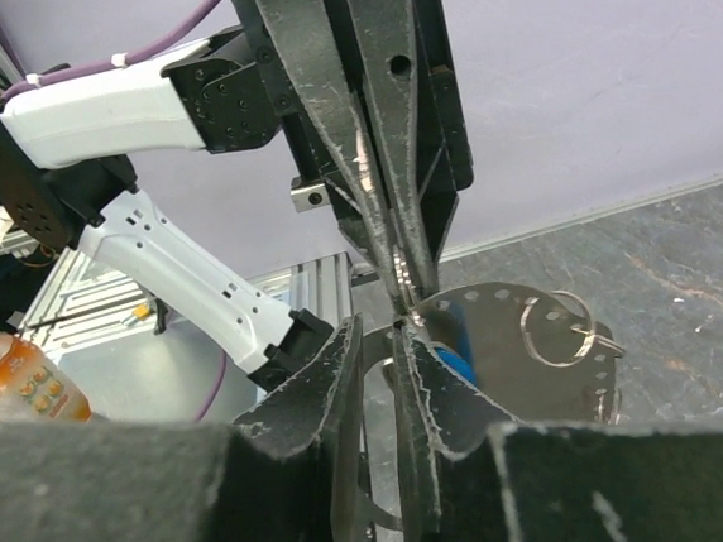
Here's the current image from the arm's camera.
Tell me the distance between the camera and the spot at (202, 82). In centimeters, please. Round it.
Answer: 31 centimetres
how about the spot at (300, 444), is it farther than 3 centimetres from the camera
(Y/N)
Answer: Y
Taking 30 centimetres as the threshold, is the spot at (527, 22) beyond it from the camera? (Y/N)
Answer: Y
